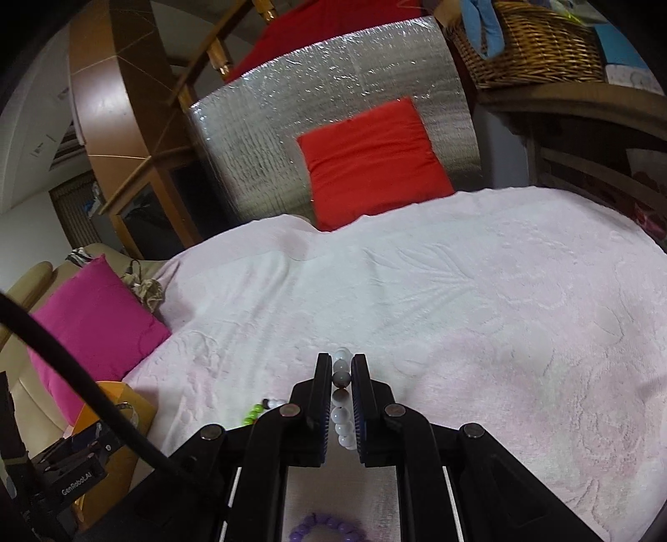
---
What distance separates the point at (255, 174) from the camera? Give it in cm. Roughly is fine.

88

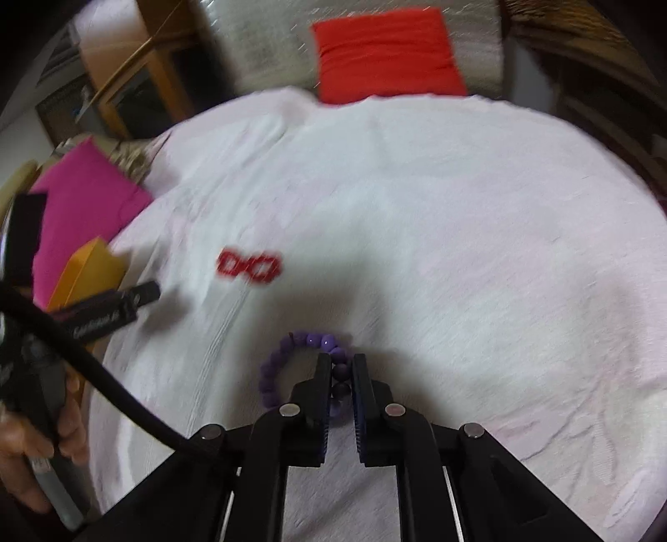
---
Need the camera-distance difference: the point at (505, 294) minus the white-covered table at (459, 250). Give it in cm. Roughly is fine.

-2

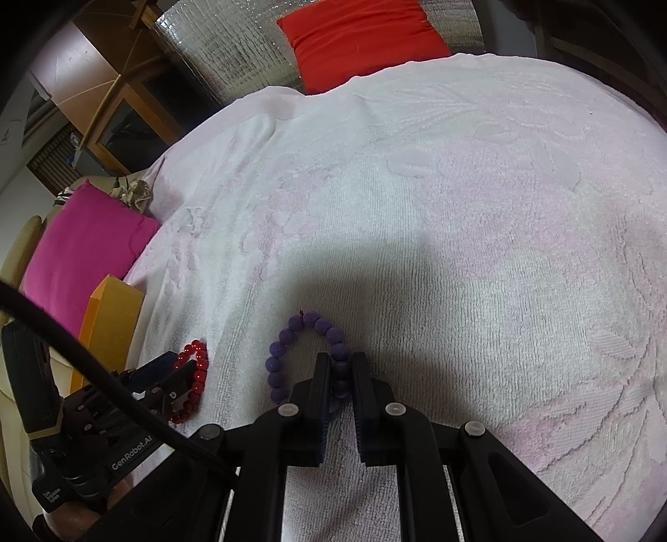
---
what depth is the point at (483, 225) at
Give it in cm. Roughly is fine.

12

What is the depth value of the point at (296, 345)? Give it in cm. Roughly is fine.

14

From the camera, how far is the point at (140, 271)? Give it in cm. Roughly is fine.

35

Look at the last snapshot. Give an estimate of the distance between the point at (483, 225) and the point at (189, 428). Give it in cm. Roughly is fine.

24

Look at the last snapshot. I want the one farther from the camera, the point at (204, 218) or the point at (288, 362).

point at (204, 218)

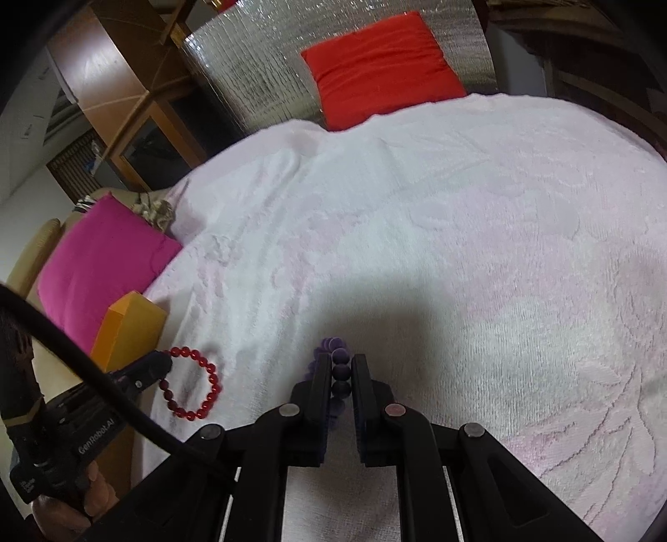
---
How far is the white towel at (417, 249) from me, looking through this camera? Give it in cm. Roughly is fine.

18

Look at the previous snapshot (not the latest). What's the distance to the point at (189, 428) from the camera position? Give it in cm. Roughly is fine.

15

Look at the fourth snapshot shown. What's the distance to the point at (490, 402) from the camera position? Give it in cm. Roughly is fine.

11

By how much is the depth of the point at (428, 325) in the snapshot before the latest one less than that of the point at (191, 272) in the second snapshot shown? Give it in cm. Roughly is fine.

10

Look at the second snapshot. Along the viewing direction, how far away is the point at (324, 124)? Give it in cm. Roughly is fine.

37

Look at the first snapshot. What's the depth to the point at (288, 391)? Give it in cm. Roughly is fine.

24

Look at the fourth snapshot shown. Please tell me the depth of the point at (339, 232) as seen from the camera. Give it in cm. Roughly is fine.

23

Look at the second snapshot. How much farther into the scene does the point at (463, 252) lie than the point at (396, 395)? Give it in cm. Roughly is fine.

4

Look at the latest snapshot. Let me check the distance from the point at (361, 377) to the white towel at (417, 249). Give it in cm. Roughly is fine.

12

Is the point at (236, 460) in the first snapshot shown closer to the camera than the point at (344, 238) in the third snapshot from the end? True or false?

True.

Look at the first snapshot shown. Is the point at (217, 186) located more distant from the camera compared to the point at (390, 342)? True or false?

True.

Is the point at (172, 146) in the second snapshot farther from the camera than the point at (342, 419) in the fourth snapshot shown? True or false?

True.

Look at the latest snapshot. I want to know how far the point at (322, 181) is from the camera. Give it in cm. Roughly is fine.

34

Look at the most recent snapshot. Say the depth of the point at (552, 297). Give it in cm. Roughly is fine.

12

